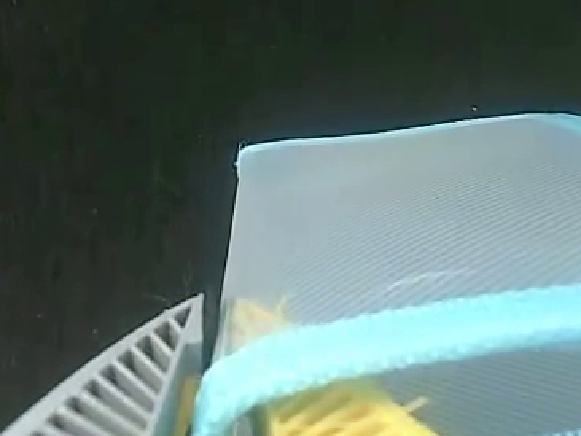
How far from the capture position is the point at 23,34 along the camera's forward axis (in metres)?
0.349

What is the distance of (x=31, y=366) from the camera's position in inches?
13.28

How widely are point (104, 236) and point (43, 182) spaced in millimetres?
39

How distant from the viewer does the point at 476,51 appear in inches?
14.21

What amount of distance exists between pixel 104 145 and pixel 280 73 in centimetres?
9.5

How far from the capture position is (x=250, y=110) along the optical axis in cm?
36.1

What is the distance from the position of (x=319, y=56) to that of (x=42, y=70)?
136 millimetres

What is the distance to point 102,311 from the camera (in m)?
0.346

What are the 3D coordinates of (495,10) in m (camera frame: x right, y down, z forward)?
(0.103, -0.104, 0.363)

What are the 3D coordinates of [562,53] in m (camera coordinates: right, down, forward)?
(0.134, -0.081, 0.359)

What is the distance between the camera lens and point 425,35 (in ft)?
1.192

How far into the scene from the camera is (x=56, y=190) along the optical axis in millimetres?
350

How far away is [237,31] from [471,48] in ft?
0.385

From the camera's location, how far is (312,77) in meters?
0.364
